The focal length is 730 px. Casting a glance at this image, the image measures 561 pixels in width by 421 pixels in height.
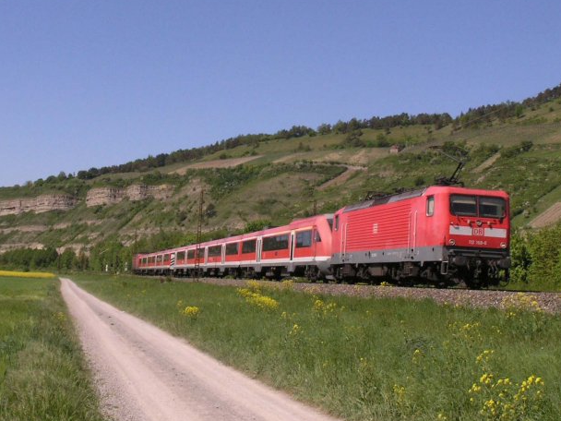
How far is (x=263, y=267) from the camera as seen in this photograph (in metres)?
58.6

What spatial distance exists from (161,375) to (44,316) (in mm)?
16889

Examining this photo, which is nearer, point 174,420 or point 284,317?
point 174,420

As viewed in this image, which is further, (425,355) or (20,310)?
(20,310)

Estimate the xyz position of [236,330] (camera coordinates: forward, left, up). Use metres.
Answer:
(20.94, 1.24, -3.40)

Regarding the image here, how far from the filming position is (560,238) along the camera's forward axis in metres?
58.6

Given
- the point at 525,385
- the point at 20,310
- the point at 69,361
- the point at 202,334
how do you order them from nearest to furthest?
the point at 525,385 < the point at 69,361 < the point at 202,334 < the point at 20,310

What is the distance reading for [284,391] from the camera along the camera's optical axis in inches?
570

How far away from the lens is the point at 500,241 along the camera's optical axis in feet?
97.4

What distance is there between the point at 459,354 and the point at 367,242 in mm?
26065

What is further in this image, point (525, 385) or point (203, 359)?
point (203, 359)

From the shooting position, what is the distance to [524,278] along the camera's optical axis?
6063 cm

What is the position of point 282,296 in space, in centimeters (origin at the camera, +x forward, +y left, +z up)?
(3185, -11, -372)

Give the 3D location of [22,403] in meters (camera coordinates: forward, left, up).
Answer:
(10.01, 3.45, -2.58)

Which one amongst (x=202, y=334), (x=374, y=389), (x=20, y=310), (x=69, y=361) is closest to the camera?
(x=374, y=389)

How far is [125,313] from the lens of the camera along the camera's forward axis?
41357mm

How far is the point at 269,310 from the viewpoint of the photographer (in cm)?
2485

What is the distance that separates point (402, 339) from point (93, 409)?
5871 mm

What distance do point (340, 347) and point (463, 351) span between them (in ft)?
11.9

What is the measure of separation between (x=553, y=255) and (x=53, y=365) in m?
50.9

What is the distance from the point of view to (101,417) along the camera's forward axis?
11454 millimetres

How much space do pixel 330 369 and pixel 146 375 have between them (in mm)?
5420

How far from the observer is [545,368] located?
9779 millimetres
